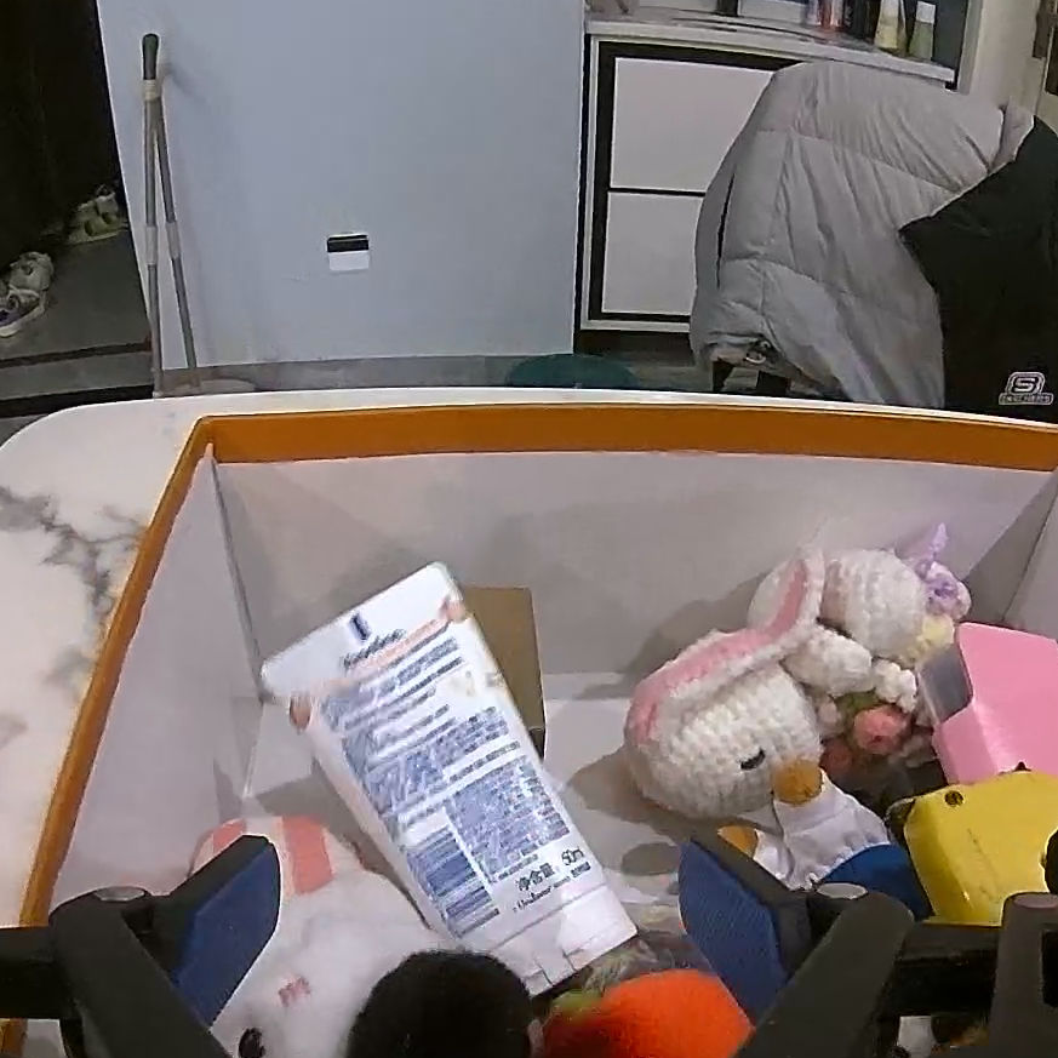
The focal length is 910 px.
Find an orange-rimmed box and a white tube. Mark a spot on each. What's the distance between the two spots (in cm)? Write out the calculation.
Orange-rimmed box: pixel (195, 504), depth: about 24.8 cm
White tube: pixel (450, 759), depth: about 23.3 cm
Gap across the image: about 10.1 cm
Depth gap = 24.8 - 23.3 = 1.5 cm
Straight-line distance = sqrt(gap across the image^2 + depth gap^2) = sqrt(10.1^2 + 1.5^2) = 10.2 cm
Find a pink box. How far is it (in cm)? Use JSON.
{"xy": [1031, 722], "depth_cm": 22.8}
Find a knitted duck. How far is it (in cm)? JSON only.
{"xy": [728, 722], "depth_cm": 25.6}
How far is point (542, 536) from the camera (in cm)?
28.9
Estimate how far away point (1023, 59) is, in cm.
129.5
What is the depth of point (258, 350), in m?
1.87
